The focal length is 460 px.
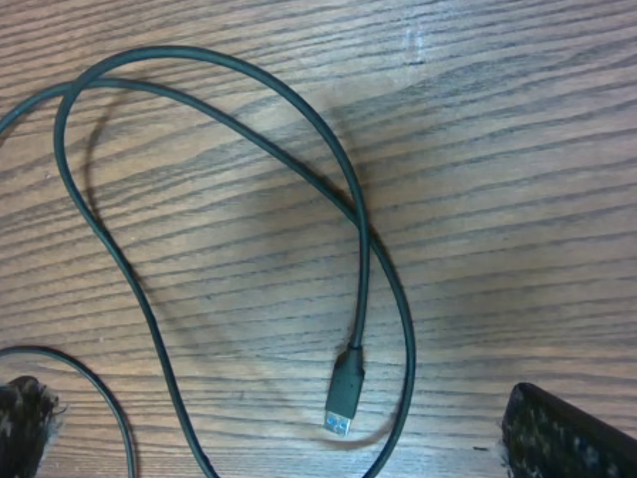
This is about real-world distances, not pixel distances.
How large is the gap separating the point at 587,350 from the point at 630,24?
128 millimetres

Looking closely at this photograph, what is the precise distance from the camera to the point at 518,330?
0.673ft

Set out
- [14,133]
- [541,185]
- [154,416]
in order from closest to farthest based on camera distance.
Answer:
[541,185] < [14,133] < [154,416]

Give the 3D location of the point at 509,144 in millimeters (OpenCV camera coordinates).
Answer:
(75, -37, 188)

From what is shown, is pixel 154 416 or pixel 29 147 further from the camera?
pixel 154 416

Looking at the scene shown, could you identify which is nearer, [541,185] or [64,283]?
[541,185]

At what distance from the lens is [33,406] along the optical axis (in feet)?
0.271

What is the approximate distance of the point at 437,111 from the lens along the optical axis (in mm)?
188

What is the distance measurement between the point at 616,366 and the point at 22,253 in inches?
11.19

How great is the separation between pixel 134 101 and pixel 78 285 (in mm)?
98

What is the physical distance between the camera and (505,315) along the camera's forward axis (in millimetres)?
204

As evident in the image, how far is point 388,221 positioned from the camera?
0.201 metres

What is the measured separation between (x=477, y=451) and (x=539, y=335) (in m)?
0.064

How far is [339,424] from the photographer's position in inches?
8.70

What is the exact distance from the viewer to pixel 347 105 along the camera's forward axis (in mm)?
191

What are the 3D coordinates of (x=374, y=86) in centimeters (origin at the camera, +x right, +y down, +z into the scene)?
(2.2, -6.2, 18.8)

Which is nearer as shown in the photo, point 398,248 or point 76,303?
point 398,248

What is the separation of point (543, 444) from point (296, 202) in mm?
140

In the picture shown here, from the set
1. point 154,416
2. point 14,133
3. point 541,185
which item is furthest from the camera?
point 154,416

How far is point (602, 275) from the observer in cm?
19.5

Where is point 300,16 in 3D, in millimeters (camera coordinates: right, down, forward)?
(-7, -90, 185)

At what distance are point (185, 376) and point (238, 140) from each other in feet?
0.403

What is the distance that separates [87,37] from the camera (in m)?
0.197
